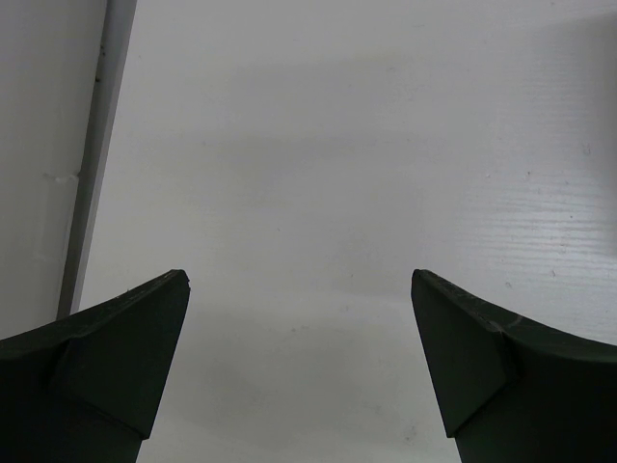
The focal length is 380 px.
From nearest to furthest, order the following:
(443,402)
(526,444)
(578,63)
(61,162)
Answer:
(526,444) → (443,402) → (578,63) → (61,162)

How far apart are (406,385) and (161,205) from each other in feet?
0.759

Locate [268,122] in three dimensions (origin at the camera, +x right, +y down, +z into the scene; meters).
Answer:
(-0.033, -0.088, 0.291)

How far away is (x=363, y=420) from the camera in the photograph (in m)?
0.236

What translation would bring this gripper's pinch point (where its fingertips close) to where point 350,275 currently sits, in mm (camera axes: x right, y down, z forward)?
(32, 9, 103)

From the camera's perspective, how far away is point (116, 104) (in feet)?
1.164

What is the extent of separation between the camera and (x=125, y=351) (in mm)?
103

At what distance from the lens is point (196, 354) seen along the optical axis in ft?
0.920

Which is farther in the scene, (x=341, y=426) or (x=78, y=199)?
(x=78, y=199)

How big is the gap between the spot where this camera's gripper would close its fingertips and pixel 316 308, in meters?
0.112

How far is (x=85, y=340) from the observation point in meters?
0.085

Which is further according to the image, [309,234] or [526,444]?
[309,234]

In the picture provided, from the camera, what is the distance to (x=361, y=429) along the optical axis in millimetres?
236

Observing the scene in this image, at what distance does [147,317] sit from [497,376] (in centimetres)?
9.8

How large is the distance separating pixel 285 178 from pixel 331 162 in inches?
1.41

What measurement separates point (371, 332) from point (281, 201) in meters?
0.112

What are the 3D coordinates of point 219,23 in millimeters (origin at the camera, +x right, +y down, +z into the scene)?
(-79, -183, 322)

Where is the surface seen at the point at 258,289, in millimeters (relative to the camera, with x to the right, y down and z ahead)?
(-38, 38, 272)

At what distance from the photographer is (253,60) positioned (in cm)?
30.5

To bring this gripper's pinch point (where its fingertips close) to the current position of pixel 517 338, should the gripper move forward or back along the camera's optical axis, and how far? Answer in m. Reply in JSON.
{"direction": "back", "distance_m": 0.070}

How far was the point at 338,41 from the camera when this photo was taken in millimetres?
282

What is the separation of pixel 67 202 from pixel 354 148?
1.085 ft

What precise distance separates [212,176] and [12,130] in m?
0.214

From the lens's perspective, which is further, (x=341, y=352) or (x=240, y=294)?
(x=240, y=294)

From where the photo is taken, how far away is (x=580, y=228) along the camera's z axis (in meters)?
0.215

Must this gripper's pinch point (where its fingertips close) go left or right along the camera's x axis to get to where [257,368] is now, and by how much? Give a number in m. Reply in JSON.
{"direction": "left", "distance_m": 0.032}

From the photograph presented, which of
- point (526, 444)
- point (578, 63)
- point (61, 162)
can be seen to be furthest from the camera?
point (61, 162)
